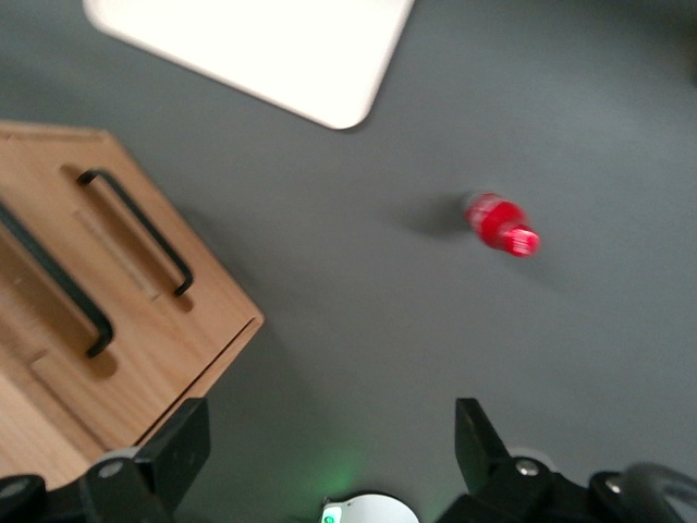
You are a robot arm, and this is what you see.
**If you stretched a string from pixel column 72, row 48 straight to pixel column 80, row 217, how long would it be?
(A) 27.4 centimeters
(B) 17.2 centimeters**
A

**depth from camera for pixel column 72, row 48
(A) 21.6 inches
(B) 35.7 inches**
A

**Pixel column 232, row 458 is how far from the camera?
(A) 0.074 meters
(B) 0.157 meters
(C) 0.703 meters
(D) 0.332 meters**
C

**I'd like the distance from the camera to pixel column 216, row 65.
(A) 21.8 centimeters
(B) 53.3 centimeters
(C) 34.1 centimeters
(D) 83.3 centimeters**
B

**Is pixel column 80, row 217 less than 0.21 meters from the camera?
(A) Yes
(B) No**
B

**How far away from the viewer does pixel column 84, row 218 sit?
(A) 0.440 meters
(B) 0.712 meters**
A

